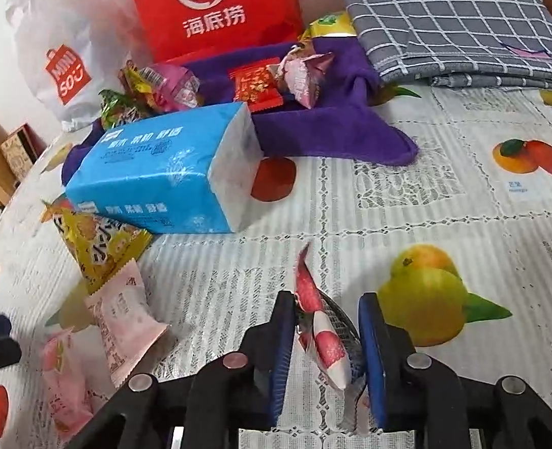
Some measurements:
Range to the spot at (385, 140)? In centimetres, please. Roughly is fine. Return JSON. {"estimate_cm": 22}
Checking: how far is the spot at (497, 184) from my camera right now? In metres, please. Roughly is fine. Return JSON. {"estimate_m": 0.19}
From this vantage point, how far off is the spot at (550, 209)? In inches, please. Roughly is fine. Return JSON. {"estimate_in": 6}
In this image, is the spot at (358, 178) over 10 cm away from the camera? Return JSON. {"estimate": true}
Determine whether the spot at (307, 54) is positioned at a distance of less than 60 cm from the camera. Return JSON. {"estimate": true}
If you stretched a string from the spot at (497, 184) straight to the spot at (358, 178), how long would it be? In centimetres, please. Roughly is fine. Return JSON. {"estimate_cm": 11}
